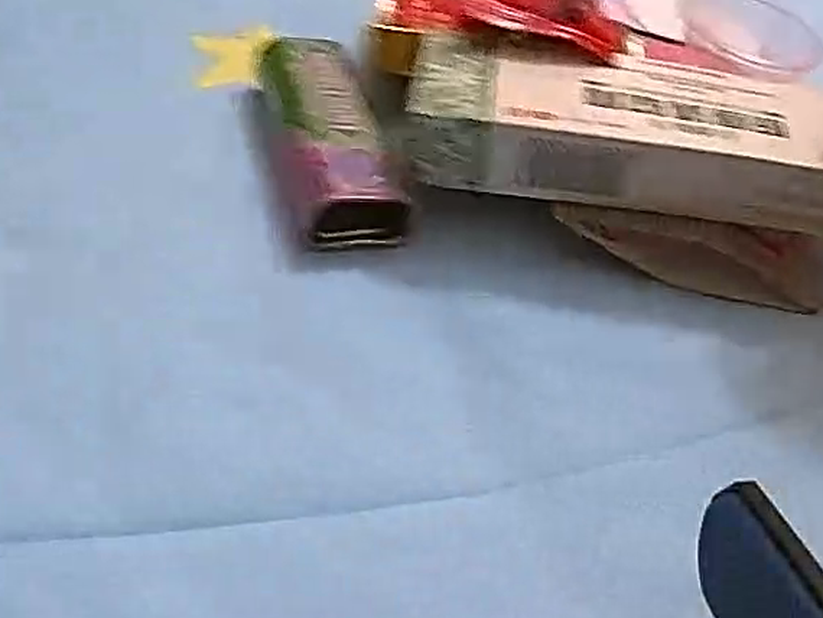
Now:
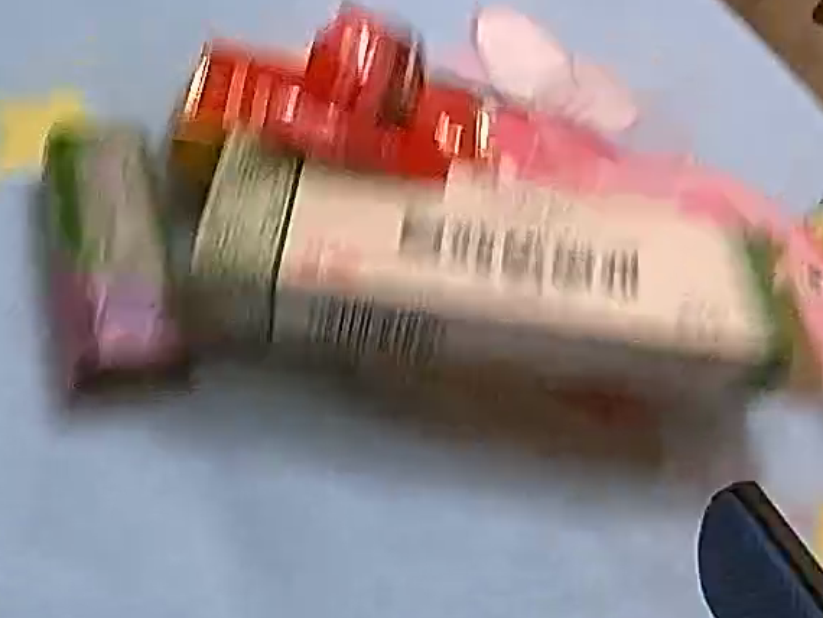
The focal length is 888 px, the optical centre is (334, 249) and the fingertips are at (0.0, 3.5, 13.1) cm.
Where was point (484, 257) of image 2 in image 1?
[657, 116]
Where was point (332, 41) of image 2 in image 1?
out of view
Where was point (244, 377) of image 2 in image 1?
[456, 227]
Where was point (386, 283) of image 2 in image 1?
[581, 131]
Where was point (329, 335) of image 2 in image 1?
[534, 179]
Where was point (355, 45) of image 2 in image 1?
out of view
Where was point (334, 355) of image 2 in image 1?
[535, 202]
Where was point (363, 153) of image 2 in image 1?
[547, 35]
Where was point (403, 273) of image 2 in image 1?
[594, 124]
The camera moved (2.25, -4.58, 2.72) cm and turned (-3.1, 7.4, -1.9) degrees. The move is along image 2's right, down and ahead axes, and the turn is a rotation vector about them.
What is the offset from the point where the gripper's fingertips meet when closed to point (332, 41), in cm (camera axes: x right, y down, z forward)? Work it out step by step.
Same point in image 1: out of view, so can't triangulate
Estimated depth ≈ 21.1 cm
Right of the camera ≈ 0.0 cm
Down from the camera ≈ -5.1 cm
From the fingertips = (right, down, depth) - fingertips = (0.0, -5.1, 21.1) - (0.0, 3.5, 13.1) = (0.0, -8.6, 8.0) cm
Between the fingers? no
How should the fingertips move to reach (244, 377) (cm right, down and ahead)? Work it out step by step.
Same point in image 1: (456, 227)
Lens distortion: small
With the camera's turn undone = (456, 227) rotated by (3.1, -7.4, 1.9) degrees = (342, 181)
Disparity in y = 181 - 377 = -196 px
Pixels from centre = 181 - 249 = -68 px
Depth = (focal length × move down - pixels from centre × move ahead) / disparity = (888 × (-4.58) - (-68) × 2.72) / (-196) = (-4067.04 - (-184.96)) / (-196) = -3882.08 / (-196) = 19.8 cm
Right of the camera = (x - centre x) × depth / focal length = (244 - 334) × 19.8 / 888 = -2.0 cm
Down from the camera = (y - centre y) × depth / focal length = (377 - 249) × 19.8 / 888 = 2.9 cm
From the fingertips = (right, down, depth) - fingertips = (-2.0, 2.9, 19.8) - (0.0, 3.5, 13.1) = (-2.0, -0.6, 6.7) cm
Between the fingers? no
